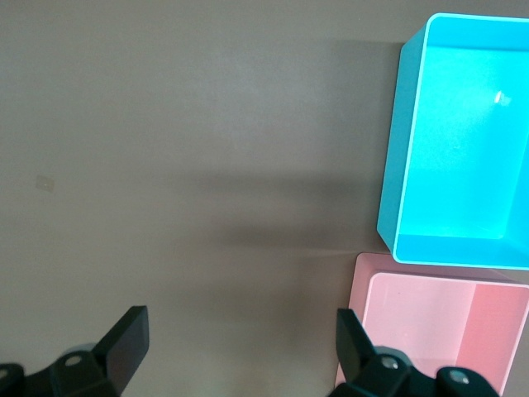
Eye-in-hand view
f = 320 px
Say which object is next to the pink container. A blue bin is next to the pink container.
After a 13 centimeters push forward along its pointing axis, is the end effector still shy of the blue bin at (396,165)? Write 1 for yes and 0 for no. 1
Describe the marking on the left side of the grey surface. A small, faint brownish square
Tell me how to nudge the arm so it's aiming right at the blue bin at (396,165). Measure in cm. 20.1 right / 7.4 up
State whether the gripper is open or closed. The gripper is open.
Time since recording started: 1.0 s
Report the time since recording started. The time since recording started is 1.0 s.
